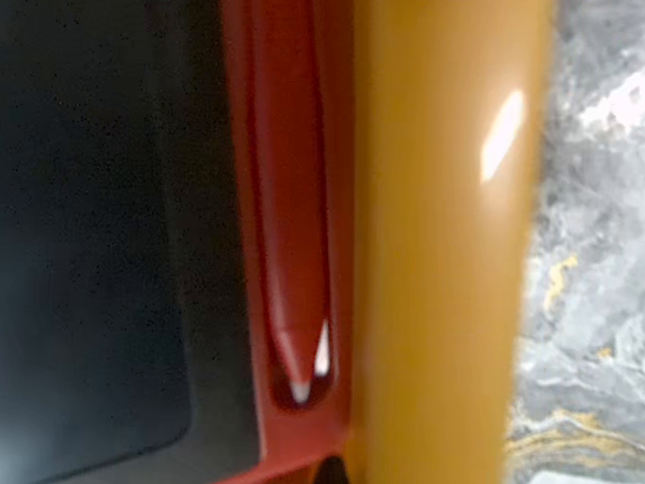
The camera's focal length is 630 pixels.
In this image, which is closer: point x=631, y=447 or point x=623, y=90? point x=623, y=90
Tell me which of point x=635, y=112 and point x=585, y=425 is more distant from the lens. point x=585, y=425
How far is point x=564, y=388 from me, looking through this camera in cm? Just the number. 12.6
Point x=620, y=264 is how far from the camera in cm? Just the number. 11.1
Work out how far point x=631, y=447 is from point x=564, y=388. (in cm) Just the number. 2.0
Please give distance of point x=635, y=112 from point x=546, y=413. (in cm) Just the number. 6.0
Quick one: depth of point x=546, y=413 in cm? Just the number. 12.9
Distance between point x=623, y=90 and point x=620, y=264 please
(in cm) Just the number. 3.1
